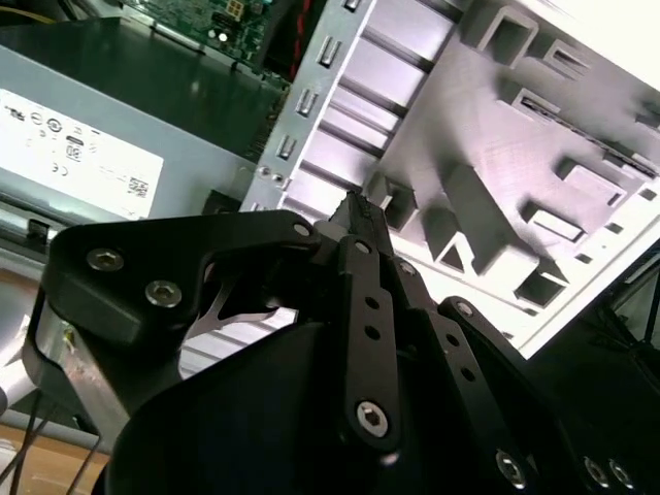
[request] If you stretched a string from the surface at (293, 305) straight to the surface at (130, 161), how long would it be? Roughly is fine. Don't use digits.
[reply] fourteen centimetres
[request] What's the depth to the surface at (304, 78)? Roughly is fine. Don't use digits.
[reply] seventeen centimetres
[request] From this vantage point, how far off is the surface at (575, 248)? Roughly is fine. Don't use digits.
[reply] thirty-nine centimetres
[request] Depth reading at the surface at (388, 106)? Roughly is fine. Don't use digits.
[reply] thirty-four centimetres
[request] Seen from the camera, which is farther off, the surface at (558, 292) or the surface at (315, 103)?
[reply] the surface at (558, 292)
